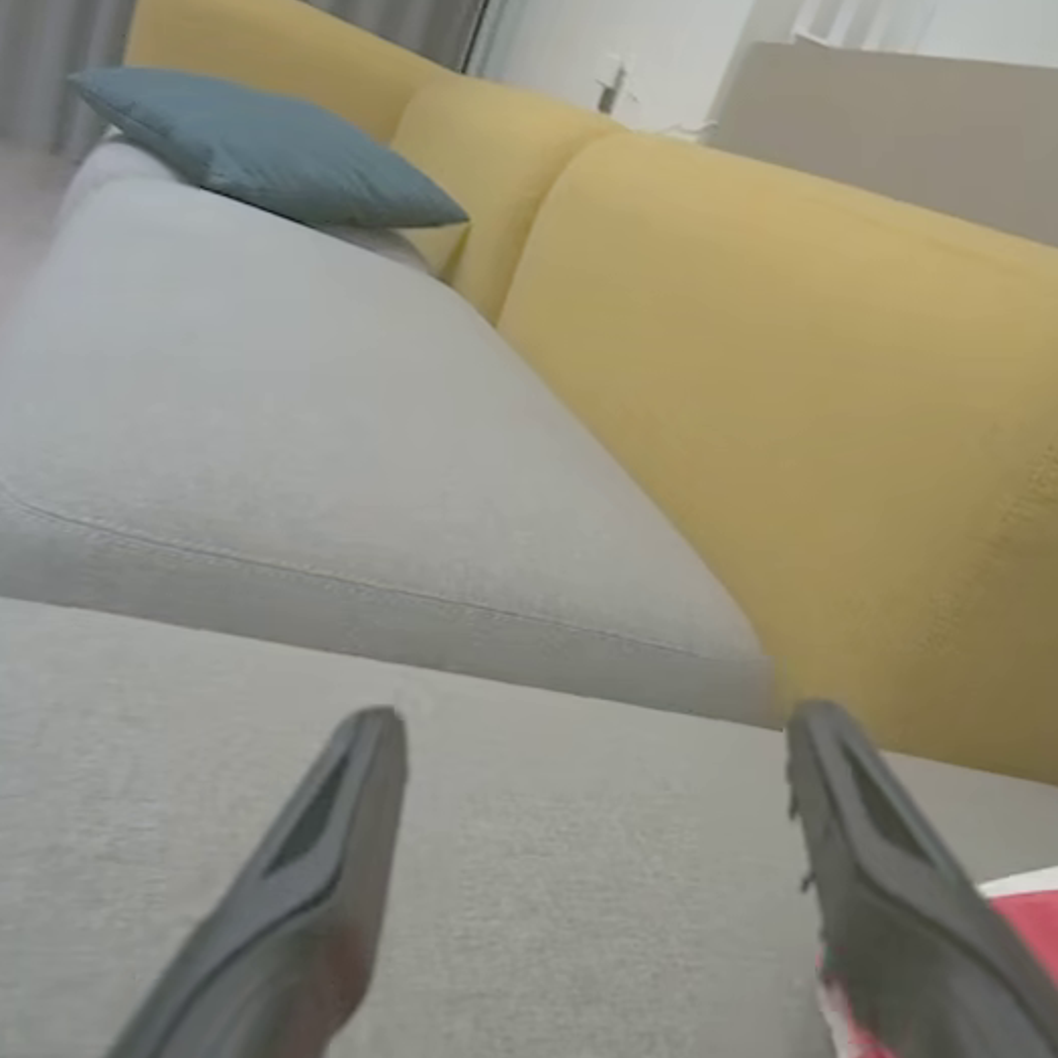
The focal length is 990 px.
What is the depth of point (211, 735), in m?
0.326
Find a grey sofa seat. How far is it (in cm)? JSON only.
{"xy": [259, 458], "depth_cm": 59.7}
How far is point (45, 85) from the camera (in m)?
2.989
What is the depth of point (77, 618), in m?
0.372
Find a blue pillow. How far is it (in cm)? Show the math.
Pixel: (259, 148)
Endpoints: (70, 80), (466, 218)
Apparent size = √((466 - 70)² + (218 - 80)²) = 419 px
Actual size ≈ 65.6 cm
Depth = focal length · actual size / apparent size = 990 · 65.6 / 419 = 155.0 cm
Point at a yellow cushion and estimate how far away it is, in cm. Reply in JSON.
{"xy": [961, 442], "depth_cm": 68.4}
